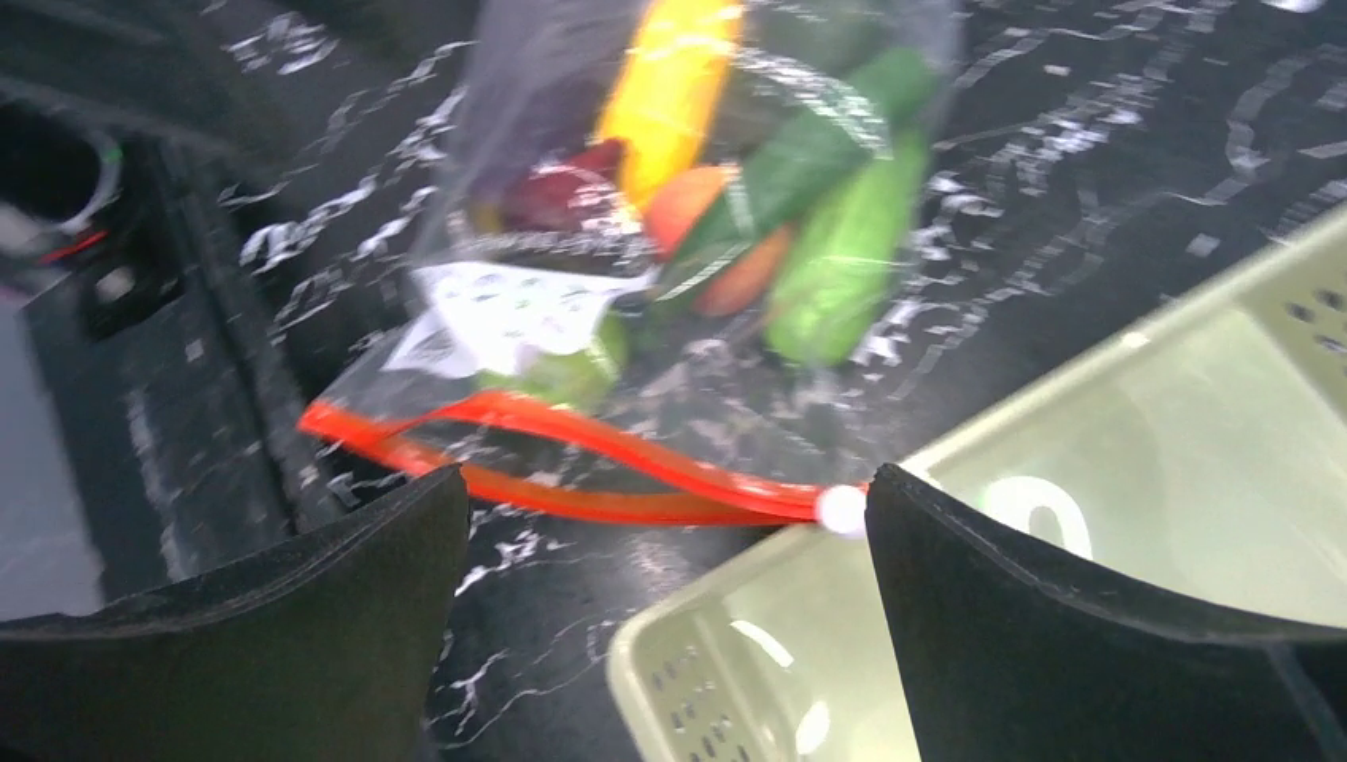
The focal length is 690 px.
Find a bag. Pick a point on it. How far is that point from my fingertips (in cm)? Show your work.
Where the fingertips would meet: at (666, 476), depth ≈ 14.9 cm
Bag: at (656, 265), depth ≈ 26.0 cm
Forward = object depth − fingertip depth = 26.0 − 14.9 = 11.1 cm
Right of the fingertips ≈ -0.5 cm
Down from the fingertips ≈ -6.5 cm
Distance = √(forward² + right² + down²) = √(11.1² + (-0.5)² + (-6.5)²) = 12.9 cm
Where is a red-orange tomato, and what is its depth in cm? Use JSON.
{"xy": [690, 191], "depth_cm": 27.6}
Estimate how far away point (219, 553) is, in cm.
37.2
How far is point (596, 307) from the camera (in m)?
0.25
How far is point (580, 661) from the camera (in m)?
0.32
